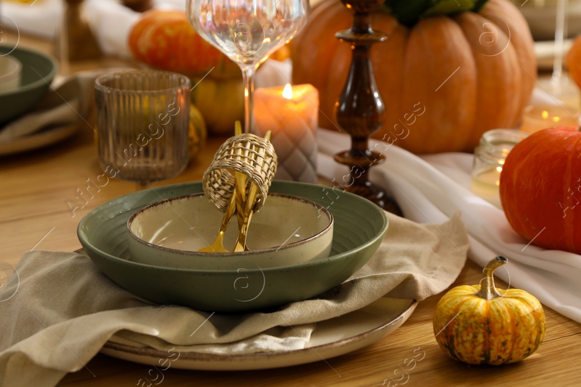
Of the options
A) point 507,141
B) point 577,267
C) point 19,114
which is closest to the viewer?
point 577,267

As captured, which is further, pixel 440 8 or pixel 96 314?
pixel 440 8

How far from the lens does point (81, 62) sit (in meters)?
1.71

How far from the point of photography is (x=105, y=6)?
174cm

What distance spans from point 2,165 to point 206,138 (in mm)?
262

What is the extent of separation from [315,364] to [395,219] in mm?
228

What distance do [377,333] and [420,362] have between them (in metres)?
0.04

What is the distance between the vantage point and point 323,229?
80cm

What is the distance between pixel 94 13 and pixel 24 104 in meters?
0.49

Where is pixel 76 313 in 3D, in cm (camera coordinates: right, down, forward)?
(-17, 10, 79)

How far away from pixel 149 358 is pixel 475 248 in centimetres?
38

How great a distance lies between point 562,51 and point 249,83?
0.80 meters

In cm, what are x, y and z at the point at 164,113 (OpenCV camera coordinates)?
(-14, -9, 108)

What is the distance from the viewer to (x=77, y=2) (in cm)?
173

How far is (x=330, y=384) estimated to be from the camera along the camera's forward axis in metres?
0.73

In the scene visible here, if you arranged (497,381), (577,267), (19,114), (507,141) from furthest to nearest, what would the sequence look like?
(19,114) > (507,141) > (577,267) > (497,381)

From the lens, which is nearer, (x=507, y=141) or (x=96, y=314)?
(x=96, y=314)

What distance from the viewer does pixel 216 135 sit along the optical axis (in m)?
1.34

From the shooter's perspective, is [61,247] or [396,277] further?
[61,247]

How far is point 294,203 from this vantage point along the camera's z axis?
2.84 ft

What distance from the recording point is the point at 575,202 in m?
0.88

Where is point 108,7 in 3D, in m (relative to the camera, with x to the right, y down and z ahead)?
(-0.32, -0.33, 1.73)

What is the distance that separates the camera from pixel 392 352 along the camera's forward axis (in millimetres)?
774
